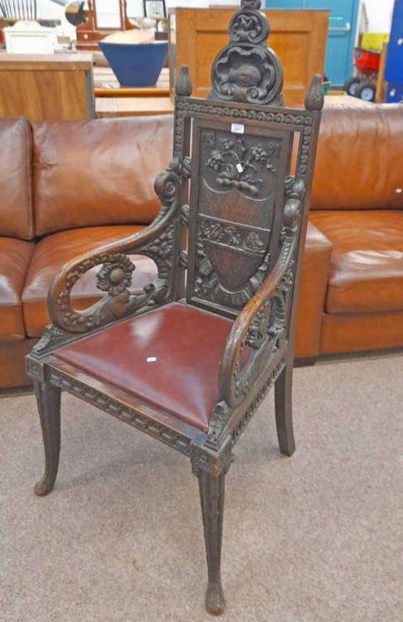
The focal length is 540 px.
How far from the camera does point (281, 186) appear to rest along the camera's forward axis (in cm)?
134

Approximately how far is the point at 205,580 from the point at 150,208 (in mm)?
1415

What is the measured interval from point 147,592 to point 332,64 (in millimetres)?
7619

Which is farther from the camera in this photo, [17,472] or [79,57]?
[79,57]

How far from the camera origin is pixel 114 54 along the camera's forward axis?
3320 mm

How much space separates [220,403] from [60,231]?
4.57ft

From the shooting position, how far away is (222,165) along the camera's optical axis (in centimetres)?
143

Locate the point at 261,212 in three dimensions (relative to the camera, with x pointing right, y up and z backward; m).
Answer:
(0.15, 0.25, -1.40)

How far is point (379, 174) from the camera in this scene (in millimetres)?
2449

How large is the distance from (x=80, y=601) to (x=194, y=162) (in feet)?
3.72

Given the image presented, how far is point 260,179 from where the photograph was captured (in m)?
1.38

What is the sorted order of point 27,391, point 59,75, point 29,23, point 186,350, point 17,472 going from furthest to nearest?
point 29,23 → point 59,75 → point 27,391 → point 17,472 → point 186,350

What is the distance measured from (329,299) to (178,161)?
2.74ft

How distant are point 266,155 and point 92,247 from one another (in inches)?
35.5

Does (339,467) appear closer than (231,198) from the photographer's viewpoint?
No

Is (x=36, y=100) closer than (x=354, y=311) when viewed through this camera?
No

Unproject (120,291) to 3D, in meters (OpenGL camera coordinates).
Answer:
(-0.22, 0.05, -1.50)

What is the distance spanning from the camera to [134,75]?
3.46 metres

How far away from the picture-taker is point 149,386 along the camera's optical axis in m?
1.25

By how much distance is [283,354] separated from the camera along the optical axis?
4.88 feet

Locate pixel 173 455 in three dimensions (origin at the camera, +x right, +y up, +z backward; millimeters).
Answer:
(-90, -458, -1732)

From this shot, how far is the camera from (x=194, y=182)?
58.7 inches

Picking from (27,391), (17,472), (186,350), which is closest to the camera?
(186,350)
